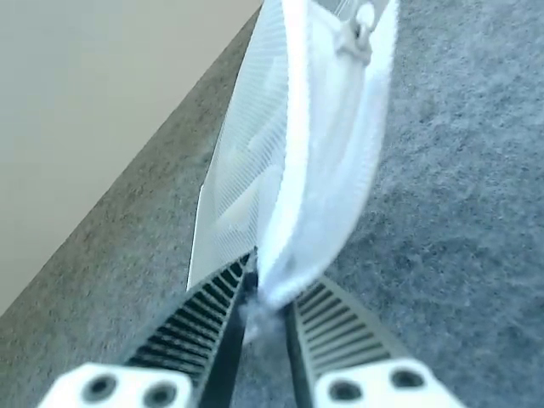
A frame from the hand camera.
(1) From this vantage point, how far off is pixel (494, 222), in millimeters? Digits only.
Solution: 175
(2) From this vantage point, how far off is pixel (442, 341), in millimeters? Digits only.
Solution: 165
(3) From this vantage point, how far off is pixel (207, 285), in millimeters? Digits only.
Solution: 109
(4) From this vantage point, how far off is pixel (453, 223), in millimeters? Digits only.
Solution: 185
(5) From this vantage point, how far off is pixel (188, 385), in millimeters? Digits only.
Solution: 76
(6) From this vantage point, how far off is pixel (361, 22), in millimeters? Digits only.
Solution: 97
